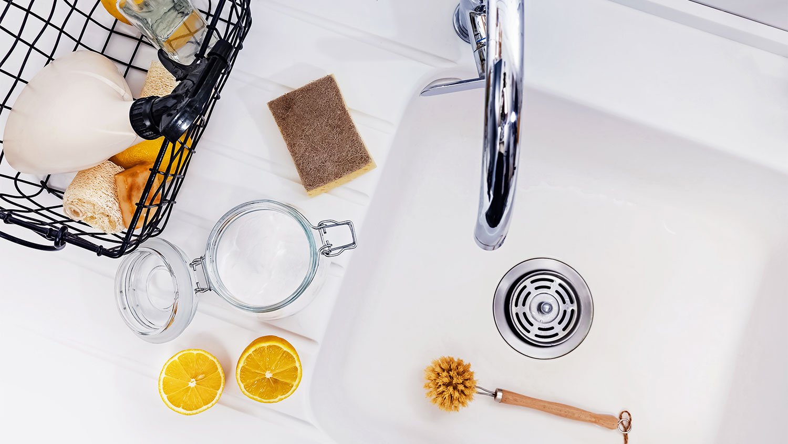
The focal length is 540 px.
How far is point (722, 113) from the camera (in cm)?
54.9
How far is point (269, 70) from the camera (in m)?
0.547
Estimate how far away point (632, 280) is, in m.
0.633
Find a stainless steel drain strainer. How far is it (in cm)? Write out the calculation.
Position in the image: (543, 308)
Edge pixels: (507, 272), (578, 344)
Size in pixels = √((578 − 507)² + (344 − 272)²) = 101 px
Real size ≈ 11.8 cm
Depth = focal length × real size ÷ size in pixels = 540 × 11.8 ÷ 101 = 63.1 cm
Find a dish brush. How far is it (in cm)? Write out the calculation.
Position in the image: (463, 388)
Edge pixels: (424, 375), (630, 426)
Size in pixels = √((630 − 424)² + (426 − 375)²) = 212 px
Real size ≈ 22.8 cm
Depth = focal length × real size ÷ size in pixels = 540 × 22.8 ÷ 212 = 58.1 cm
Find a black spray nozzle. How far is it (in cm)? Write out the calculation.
Position in the image: (180, 98)
Edge pixels: (140, 137), (229, 43)
Size in pixels = √((229 − 140)² + (137 − 43)²) = 129 px
Real size ≈ 9.8 cm
Depth = focal length × real size ÷ size in pixels = 540 × 9.8 ÷ 129 = 41.0 cm
